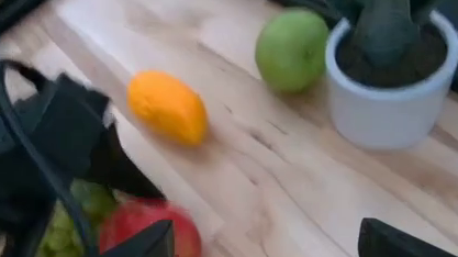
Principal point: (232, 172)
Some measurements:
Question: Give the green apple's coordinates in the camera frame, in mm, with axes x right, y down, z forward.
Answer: (49, -118, 315)

